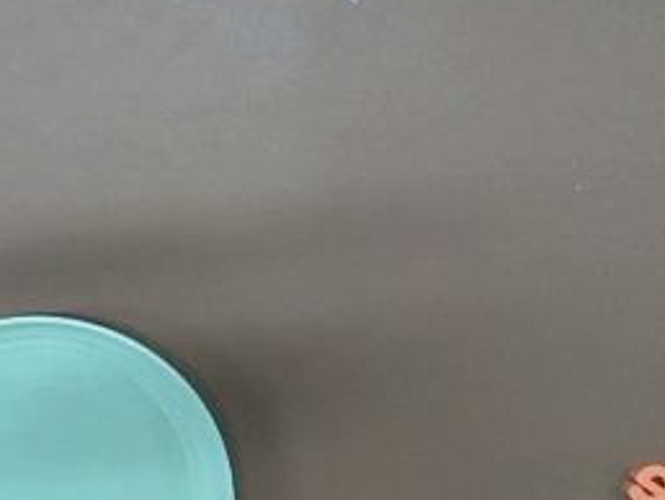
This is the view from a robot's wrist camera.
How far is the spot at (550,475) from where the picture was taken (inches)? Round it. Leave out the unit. 22
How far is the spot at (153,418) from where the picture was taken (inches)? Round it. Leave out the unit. 20
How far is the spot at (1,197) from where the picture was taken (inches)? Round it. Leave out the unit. 19
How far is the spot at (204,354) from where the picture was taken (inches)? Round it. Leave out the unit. 21
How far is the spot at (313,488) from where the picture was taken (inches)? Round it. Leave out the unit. 21
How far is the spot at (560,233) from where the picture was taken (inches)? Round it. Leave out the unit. 22
